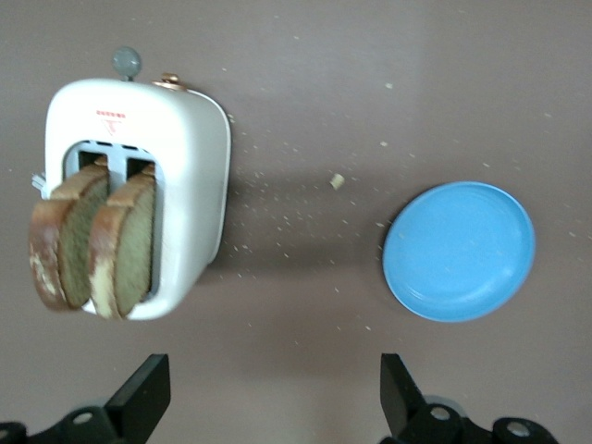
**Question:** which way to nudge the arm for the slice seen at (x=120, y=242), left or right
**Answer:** Left

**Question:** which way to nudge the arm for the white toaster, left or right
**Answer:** Left

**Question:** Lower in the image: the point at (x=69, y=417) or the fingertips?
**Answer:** The point at (x=69, y=417)

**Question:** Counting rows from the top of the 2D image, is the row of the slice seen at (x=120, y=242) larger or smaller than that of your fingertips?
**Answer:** Smaller

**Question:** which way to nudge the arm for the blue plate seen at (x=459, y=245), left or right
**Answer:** Right

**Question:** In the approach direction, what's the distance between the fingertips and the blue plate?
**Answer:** 32.7 cm

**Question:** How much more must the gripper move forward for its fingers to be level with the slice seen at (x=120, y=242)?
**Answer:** 9.7 cm

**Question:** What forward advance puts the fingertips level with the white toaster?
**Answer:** 14.1 cm

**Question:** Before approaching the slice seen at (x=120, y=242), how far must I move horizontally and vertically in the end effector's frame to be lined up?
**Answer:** Left by 11.9 cm; up by 4.2 cm

